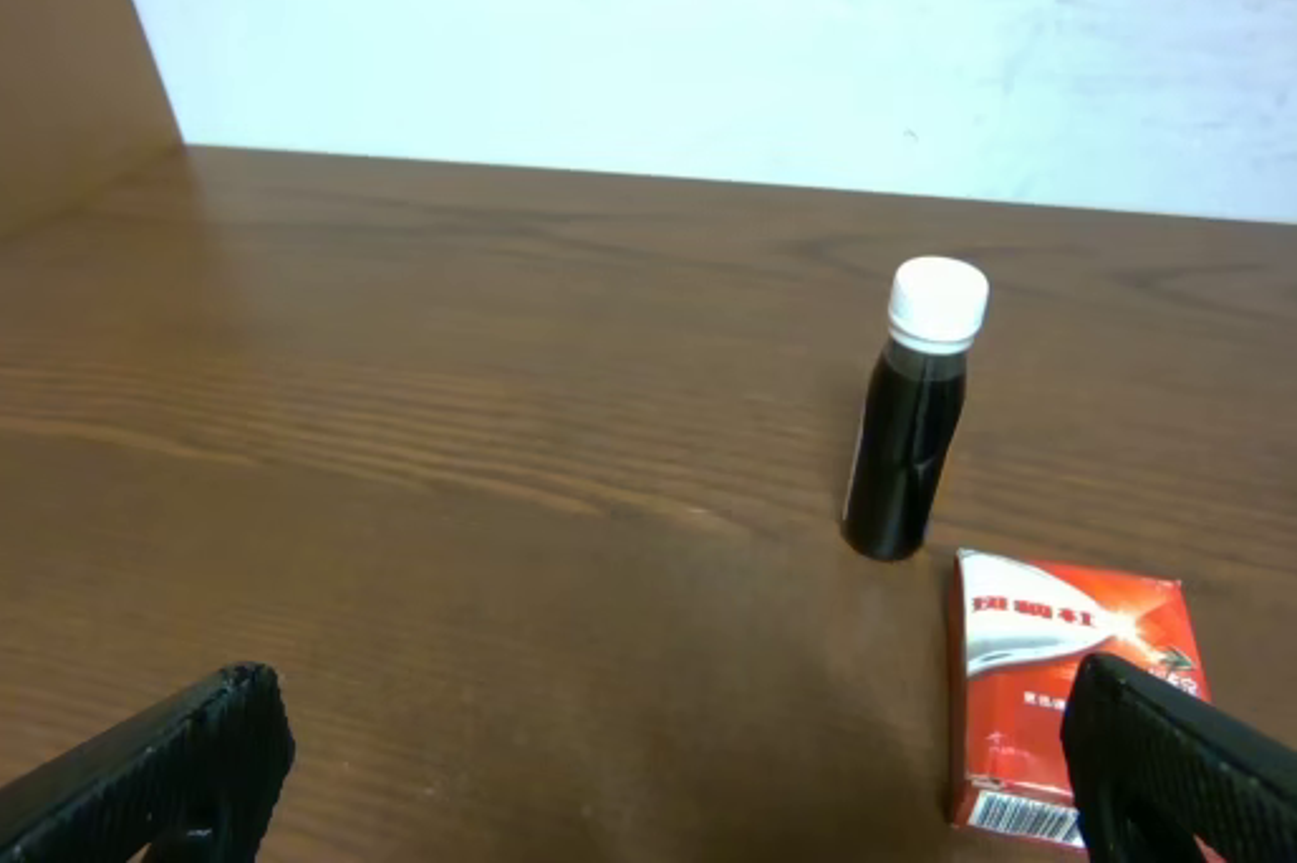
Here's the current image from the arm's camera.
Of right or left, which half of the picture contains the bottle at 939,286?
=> right
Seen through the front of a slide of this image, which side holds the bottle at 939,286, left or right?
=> right
